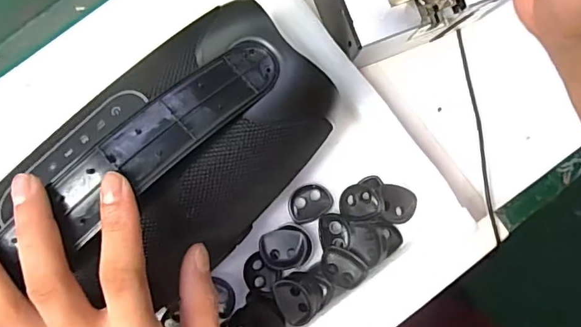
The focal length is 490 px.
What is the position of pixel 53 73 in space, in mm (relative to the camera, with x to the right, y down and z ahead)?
(-207, -79, 424)

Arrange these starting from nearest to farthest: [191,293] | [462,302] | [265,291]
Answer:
[191,293] < [265,291] < [462,302]

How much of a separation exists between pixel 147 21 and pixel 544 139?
1.182 feet

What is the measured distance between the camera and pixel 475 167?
0.417 metres

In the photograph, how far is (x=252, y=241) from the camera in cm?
39.9

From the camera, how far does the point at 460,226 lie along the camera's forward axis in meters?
0.386

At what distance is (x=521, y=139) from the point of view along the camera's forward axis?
0.434m

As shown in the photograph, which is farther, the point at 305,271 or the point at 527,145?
the point at 527,145

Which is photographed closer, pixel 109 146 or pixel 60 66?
pixel 109 146

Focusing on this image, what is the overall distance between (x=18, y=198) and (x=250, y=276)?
19.6cm

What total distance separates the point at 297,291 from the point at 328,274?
28mm

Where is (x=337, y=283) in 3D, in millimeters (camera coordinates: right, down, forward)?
(36, 92, 377)

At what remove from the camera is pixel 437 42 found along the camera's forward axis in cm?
43.4

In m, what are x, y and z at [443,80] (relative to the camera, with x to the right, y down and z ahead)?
(0.134, -0.073, 0.432)

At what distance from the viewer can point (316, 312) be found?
0.365 metres

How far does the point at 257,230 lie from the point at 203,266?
125 millimetres

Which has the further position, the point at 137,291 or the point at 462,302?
the point at 462,302

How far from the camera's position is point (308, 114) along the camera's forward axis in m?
0.308

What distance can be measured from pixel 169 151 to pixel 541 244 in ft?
1.579

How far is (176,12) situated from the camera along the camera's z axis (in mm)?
431

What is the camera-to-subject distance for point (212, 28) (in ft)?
0.974

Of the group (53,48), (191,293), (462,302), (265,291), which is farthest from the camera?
(462,302)

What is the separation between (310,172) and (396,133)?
0.076 meters
